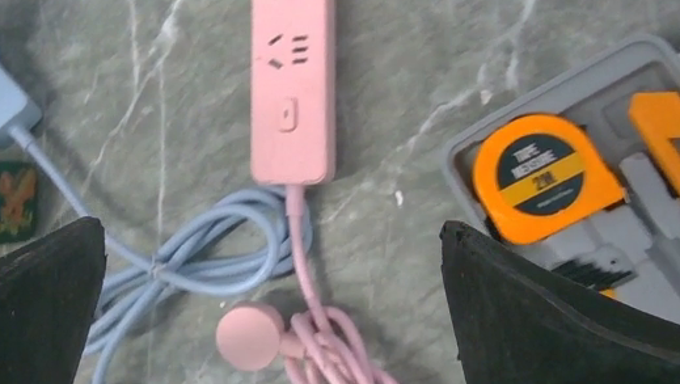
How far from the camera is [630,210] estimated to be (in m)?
0.288

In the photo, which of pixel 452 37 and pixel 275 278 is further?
pixel 275 278

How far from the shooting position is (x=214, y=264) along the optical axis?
347mm

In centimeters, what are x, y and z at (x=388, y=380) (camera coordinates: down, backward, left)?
(9.9, -30.8, -2.5)

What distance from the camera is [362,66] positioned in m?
0.334

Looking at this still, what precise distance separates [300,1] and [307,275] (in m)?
0.154

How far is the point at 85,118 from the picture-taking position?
0.380m

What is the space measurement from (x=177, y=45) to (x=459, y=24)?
17.9cm

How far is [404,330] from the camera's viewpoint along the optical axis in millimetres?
331

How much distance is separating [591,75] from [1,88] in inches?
14.26

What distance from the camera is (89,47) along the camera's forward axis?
1.243ft

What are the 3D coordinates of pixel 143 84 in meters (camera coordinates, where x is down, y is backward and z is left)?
(-0.072, -0.369, 0.132)

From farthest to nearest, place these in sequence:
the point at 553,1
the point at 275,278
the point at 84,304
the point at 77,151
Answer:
the point at 77,151, the point at 275,278, the point at 553,1, the point at 84,304

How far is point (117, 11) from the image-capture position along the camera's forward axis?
1.224 feet

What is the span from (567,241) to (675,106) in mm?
80

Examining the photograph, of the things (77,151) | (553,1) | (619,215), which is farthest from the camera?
(77,151)

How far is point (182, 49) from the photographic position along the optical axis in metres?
0.362

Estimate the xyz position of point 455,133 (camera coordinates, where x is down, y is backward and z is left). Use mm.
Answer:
(-33, -323, -64)

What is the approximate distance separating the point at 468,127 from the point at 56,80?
283 millimetres

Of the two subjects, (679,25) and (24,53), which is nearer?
(679,25)

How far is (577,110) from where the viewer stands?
293 mm

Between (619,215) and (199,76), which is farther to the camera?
(199,76)

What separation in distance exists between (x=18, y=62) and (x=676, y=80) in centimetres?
41.3
